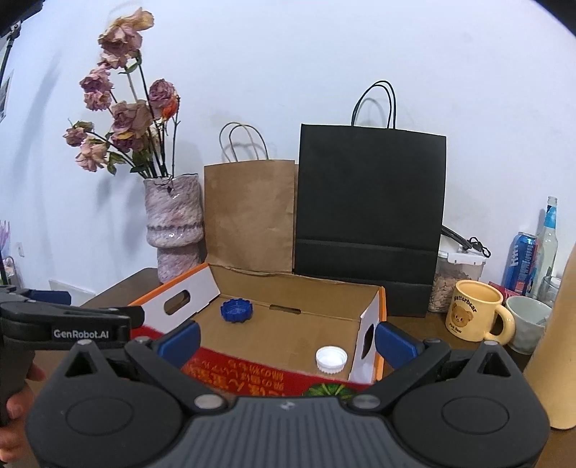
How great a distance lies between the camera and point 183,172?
59.7cm

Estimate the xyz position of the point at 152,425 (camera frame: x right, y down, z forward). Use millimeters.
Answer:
(-29, 35, 43)

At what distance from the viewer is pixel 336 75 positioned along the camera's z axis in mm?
457

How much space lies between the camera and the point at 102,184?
67.0 centimetres

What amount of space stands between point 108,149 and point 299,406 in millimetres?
606

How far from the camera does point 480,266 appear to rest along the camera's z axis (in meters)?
0.409

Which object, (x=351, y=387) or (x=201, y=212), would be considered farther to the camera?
(x=201, y=212)

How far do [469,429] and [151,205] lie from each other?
582 mm

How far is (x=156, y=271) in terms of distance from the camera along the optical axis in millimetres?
650

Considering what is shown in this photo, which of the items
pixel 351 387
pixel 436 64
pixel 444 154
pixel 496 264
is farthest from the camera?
pixel 496 264

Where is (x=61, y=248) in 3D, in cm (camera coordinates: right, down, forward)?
(-94.0, -4.9, 81.1)

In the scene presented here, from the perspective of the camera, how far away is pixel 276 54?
0.464 metres

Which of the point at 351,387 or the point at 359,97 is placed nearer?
the point at 351,387

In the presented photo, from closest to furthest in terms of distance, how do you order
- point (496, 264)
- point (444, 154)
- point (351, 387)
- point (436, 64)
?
point (351, 387) → point (444, 154) → point (436, 64) → point (496, 264)

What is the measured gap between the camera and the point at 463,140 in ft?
1.441

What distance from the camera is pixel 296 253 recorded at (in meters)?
0.475

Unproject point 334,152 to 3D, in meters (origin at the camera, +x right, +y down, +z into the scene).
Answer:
(0.077, -0.180, 0.417)

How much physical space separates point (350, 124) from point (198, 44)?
0.442 m

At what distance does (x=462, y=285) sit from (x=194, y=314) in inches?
19.23

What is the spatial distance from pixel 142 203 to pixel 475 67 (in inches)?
36.18

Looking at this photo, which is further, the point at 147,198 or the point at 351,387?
the point at 147,198

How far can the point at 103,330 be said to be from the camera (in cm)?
12.0

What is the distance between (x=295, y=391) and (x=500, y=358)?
21.1 centimetres
